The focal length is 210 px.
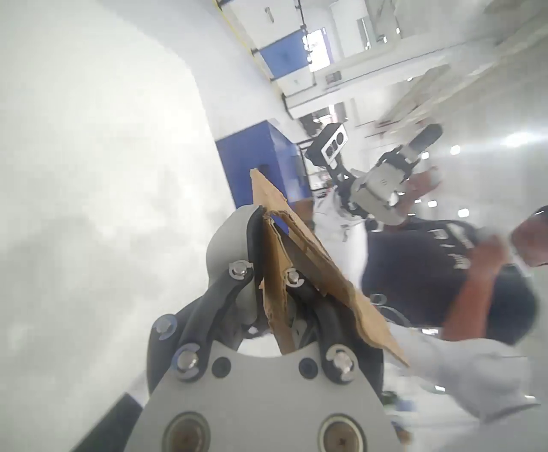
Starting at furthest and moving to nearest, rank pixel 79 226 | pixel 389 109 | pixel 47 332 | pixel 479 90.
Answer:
pixel 389 109 > pixel 479 90 > pixel 79 226 > pixel 47 332

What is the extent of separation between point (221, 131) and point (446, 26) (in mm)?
5655

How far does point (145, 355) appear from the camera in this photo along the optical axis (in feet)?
0.931

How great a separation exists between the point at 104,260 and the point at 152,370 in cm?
27.1

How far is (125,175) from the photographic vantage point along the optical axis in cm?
32.1

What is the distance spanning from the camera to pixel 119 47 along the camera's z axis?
34.8cm

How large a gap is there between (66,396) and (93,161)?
0.287 meters

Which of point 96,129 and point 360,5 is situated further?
point 360,5

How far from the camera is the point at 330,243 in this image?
1.557 ft

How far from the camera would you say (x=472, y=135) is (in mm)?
4606

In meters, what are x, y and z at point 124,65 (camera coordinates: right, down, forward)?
(-0.263, -0.298, 0.355)

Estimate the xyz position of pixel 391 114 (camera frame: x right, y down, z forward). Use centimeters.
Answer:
(392.4, -350.3, 622.3)

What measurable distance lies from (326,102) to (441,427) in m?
8.079

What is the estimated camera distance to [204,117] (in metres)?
0.585

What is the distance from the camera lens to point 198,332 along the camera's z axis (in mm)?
69

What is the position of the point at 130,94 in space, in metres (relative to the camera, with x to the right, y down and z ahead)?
(-0.250, -0.240, 0.359)

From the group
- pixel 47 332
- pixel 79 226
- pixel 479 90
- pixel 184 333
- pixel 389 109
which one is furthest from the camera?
pixel 389 109

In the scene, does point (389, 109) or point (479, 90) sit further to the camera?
point (389, 109)

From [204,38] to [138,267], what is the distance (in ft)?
9.793

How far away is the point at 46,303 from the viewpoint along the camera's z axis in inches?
7.75

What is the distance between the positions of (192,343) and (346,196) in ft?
1.183

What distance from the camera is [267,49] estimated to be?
3.881 metres
